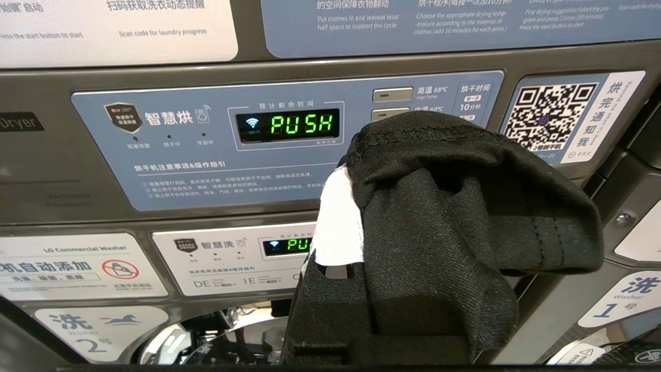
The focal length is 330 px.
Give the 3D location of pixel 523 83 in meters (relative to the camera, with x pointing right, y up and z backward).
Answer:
(0.139, 0.075, -0.239)

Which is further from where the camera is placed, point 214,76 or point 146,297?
point 146,297

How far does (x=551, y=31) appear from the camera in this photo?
8.46 inches

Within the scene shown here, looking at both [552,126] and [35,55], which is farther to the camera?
[552,126]

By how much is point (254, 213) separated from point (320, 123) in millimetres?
103

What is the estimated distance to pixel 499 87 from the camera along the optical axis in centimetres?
23.7

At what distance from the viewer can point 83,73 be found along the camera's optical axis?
0.193 meters

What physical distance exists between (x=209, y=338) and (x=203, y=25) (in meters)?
0.431

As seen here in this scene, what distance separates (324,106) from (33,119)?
18.5 cm

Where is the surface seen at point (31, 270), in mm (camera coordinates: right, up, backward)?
(-293, -82, -324)

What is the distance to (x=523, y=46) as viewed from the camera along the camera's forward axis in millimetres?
219

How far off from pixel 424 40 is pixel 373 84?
0.134 feet

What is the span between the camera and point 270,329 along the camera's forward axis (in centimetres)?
46.8

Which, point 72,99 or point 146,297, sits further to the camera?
point 146,297

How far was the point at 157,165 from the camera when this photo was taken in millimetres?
242

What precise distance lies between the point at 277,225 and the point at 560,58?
0.831 feet

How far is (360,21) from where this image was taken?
193 mm

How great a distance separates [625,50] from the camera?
9.19 inches

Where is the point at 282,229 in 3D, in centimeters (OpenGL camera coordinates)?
(-4.5, -3.9, -30.7)

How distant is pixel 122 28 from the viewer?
0.179 meters

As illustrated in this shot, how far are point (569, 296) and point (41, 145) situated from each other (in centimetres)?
61.9
